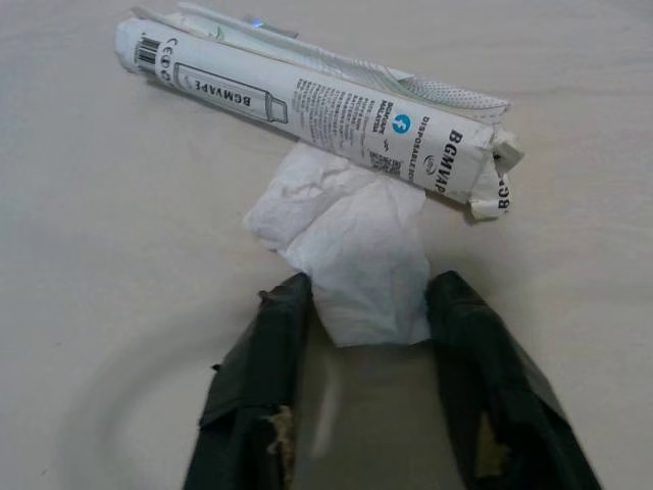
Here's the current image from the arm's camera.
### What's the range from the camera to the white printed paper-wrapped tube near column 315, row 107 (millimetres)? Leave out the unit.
118

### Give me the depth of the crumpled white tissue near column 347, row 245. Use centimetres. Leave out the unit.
10.8

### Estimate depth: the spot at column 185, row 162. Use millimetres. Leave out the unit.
133

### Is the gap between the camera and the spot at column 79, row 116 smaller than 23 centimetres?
yes

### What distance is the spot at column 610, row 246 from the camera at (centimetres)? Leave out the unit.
10.2

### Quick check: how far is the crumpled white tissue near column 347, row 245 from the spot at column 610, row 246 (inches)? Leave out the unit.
2.6

